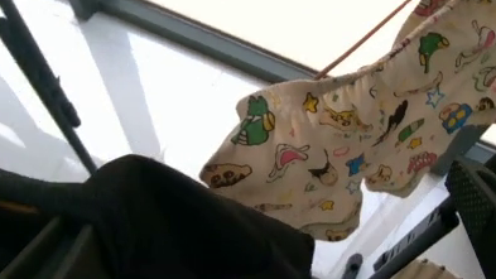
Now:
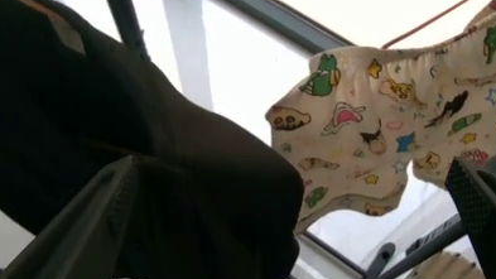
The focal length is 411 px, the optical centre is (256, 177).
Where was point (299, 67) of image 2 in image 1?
[238, 90]
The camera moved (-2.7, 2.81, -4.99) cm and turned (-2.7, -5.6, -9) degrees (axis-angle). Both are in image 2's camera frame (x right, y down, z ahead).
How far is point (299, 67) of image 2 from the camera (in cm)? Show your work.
Same point in image 1: (238, 90)
Lens distortion: small
Corrected for the turn = (238, 90) rotated by (2.7, 5.6, 9) degrees = (294, 71)
Disparity in x = 294 - 299 = -5 px, too small to triangulate
Depth by eye ≈ 158.1 cm
